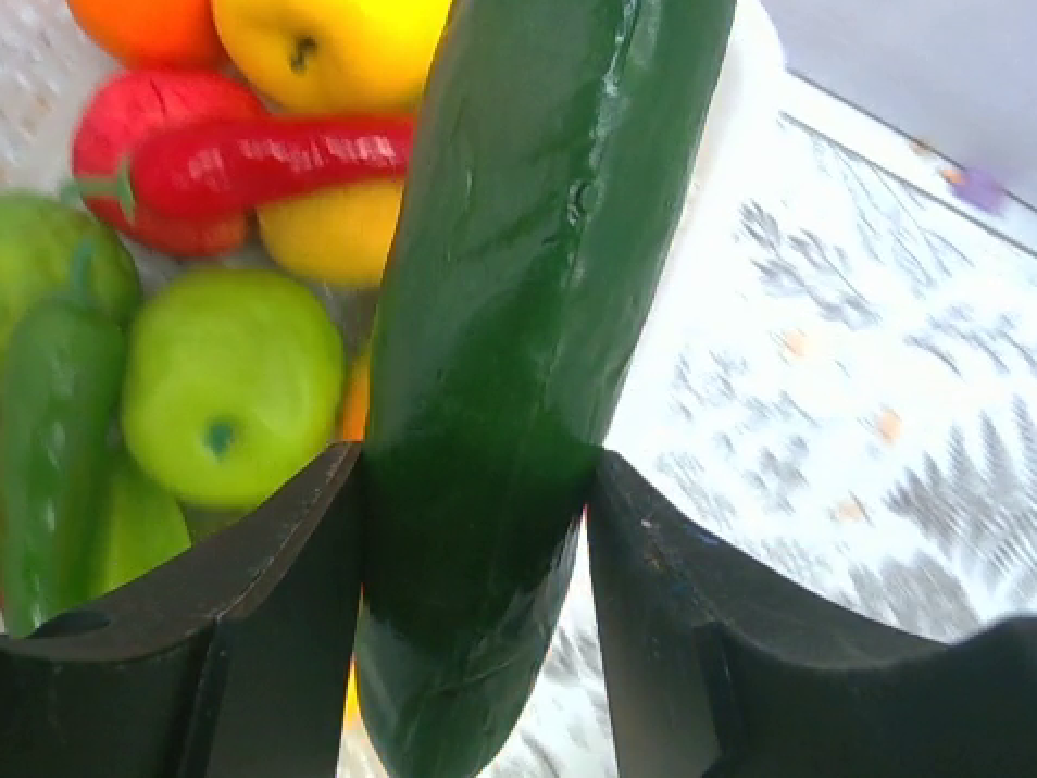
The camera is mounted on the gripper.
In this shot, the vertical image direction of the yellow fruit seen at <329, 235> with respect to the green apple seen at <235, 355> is up.
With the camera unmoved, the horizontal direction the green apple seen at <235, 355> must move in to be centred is right.
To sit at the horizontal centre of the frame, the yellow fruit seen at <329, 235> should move right.
